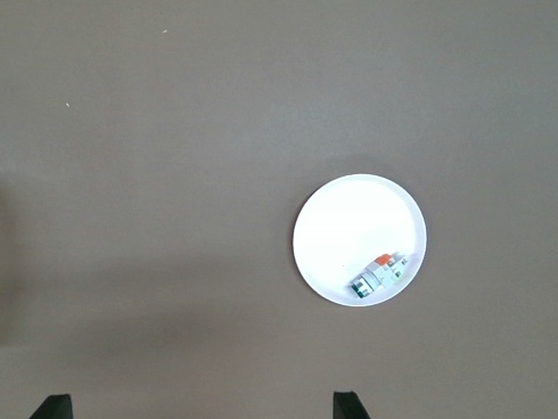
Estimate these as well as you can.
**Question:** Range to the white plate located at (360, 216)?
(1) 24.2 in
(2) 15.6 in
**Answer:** 1

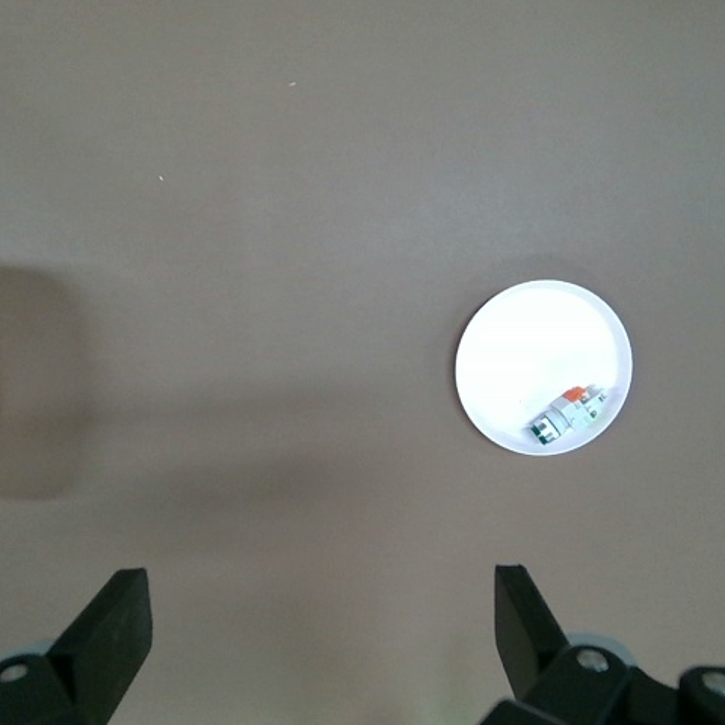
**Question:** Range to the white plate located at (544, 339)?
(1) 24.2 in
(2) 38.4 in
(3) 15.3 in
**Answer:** 1

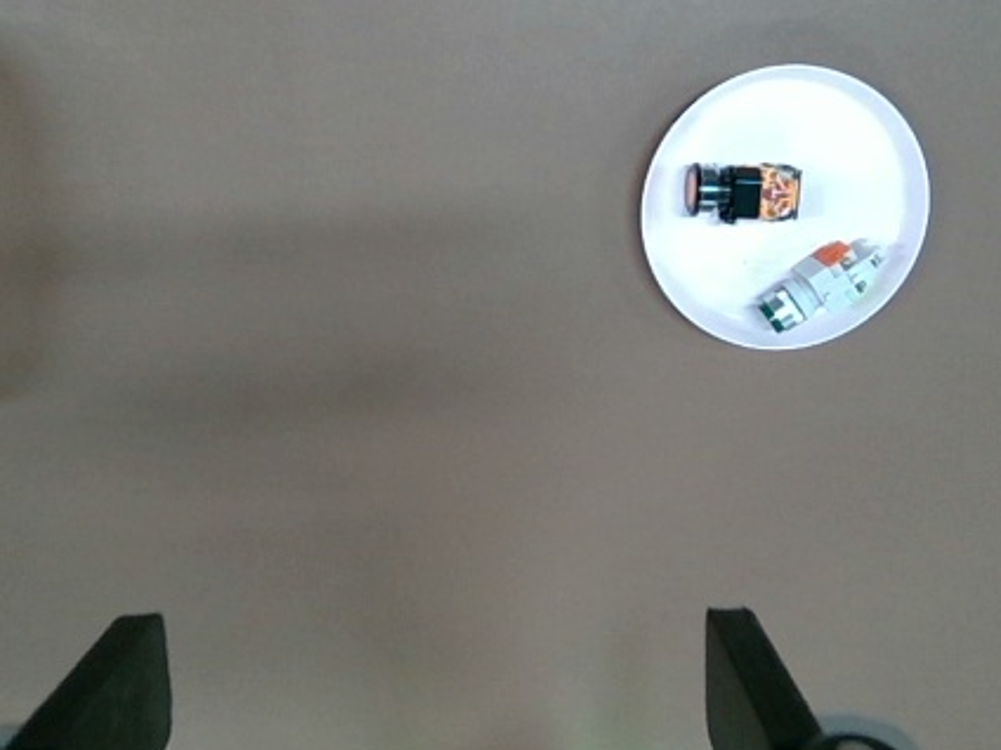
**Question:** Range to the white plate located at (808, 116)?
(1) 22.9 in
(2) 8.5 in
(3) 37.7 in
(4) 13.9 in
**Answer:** 1

